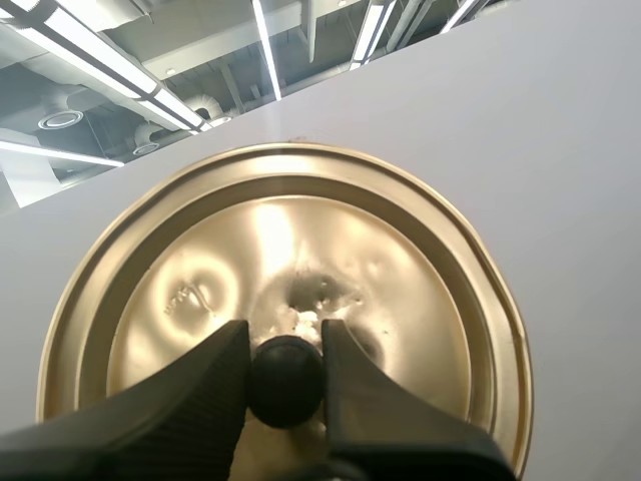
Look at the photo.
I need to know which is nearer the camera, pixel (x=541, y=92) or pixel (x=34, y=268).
Pixel (x=34, y=268).
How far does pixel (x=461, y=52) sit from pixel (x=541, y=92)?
2.8 inches.
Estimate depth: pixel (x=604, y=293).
10.2 inches.
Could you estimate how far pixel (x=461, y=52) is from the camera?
12.6 inches.
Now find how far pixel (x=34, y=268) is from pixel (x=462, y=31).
14.8 inches.
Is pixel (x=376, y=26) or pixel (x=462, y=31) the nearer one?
Pixel (x=462, y=31).
